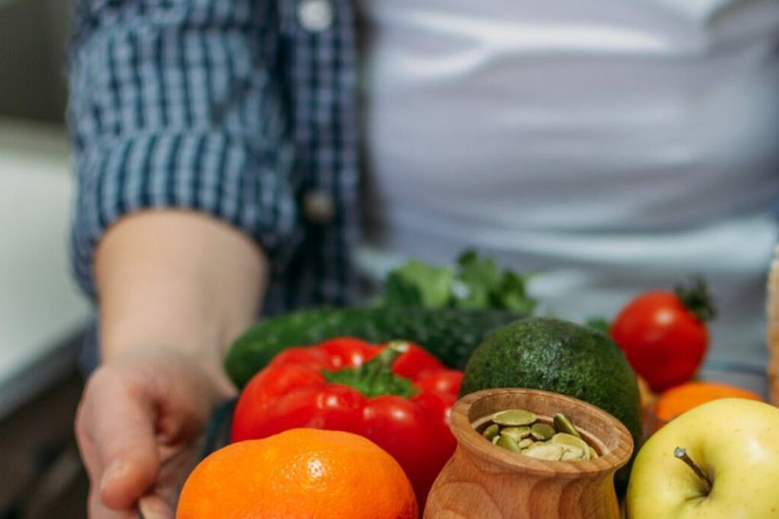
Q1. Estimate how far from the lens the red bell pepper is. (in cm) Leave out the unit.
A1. 67.3

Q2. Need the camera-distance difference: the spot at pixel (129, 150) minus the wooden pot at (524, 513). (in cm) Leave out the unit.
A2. 30.4

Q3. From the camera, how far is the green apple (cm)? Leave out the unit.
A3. 59.8

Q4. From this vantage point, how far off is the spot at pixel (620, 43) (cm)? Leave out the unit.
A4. 90.5

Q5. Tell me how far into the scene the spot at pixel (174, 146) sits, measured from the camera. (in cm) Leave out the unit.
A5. 88.2

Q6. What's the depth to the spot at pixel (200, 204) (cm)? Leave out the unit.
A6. 87.9

